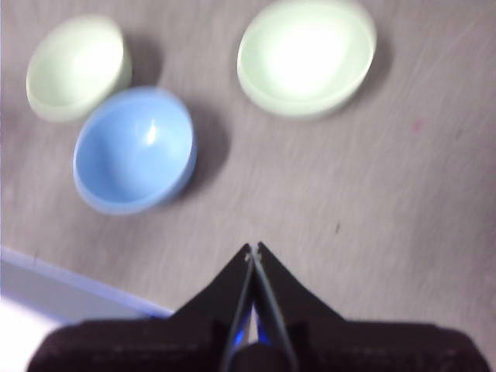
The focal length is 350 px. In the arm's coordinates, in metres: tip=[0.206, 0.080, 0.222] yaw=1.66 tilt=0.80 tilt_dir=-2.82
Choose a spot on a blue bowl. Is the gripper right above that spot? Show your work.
Blue bowl: at (133, 147)
Where the gripper would land: (302, 300)
Gap right in the picture: about -0.194 m
Gap up in the picture: about 0.176 m
Picture right, in the arm's axes = (cos(yaw), sin(yaw)) = (cos(1.66), sin(1.66)) = (-0.089, 0.996)
Picture up, in the arm's axes = (-sin(yaw), cos(yaw)) = (-0.996, -0.089)
Move = gap right * picture right + gap up * picture up = -0.194 * (-0.089, 0.996) + 0.176 * (-0.996, -0.089) = (-0.158, -0.209) m
Target = tip + move = (0.206, 0.080) + (-0.158, -0.209) = (0.048, -0.129) m
Distance to move = sqrt((-0.158)^2 + (-0.209)^2) = 0.262 m
Lined up (within 0.02 m)? 0.262 >= 0.02, so no
